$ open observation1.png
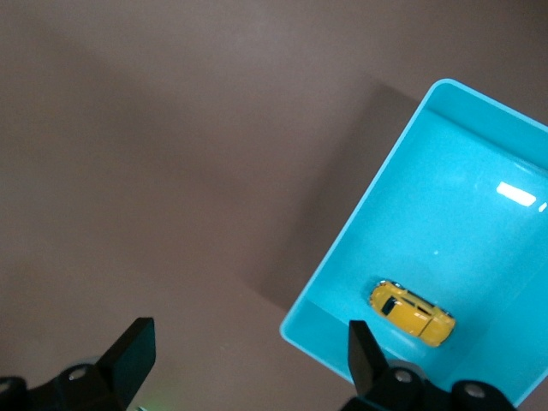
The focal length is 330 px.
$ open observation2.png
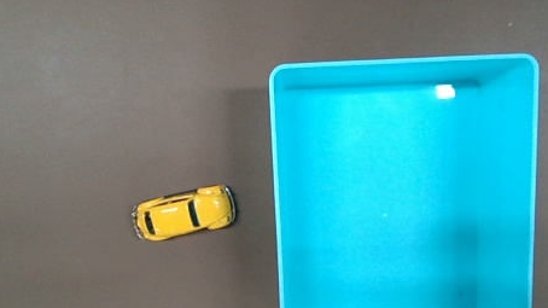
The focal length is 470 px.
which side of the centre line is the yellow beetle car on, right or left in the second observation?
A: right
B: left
B
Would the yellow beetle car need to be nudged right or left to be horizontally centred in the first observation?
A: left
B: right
A
